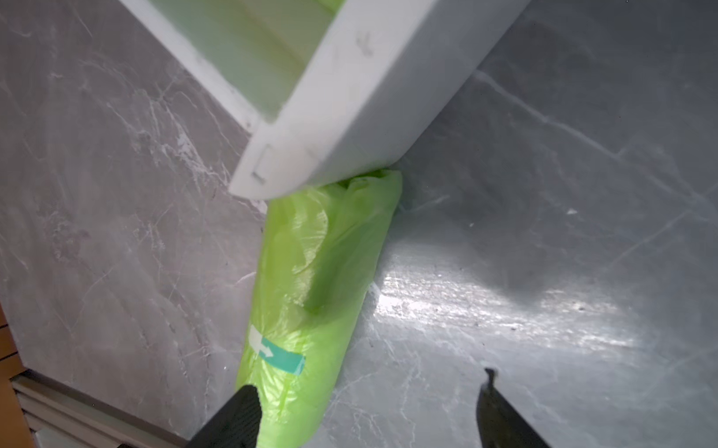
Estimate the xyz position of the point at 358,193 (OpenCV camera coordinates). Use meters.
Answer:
(0.000, -0.009, 0.101)

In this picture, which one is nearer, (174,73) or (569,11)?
(569,11)

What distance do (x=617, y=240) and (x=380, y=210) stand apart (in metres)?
0.09

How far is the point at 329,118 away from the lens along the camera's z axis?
59 mm

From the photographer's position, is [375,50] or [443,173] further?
[443,173]

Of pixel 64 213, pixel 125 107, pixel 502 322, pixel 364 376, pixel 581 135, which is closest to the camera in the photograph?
pixel 581 135

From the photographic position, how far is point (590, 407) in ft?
0.40

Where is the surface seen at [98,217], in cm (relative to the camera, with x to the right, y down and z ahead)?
(-20.0, -0.4, 23.3)

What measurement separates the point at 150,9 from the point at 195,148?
118mm

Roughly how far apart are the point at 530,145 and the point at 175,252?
219mm

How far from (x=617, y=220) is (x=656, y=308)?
3.5 cm

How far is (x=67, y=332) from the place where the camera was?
0.30 metres

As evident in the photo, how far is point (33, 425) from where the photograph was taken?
0.40 m

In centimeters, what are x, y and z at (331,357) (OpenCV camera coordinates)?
(-1.2, 5.5, 13.0)

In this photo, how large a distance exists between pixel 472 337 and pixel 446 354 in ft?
0.05

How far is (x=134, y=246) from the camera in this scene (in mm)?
223

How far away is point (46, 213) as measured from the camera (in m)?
0.26

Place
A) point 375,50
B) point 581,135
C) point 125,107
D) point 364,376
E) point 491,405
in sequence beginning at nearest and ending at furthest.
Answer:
1. point 375,50
2. point 491,405
3. point 581,135
4. point 364,376
5. point 125,107

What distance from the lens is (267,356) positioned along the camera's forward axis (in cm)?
12.6

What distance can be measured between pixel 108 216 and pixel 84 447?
0.31m

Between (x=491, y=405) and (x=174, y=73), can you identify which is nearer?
(x=491, y=405)

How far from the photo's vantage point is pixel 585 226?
110 millimetres

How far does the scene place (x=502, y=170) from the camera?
11.7cm
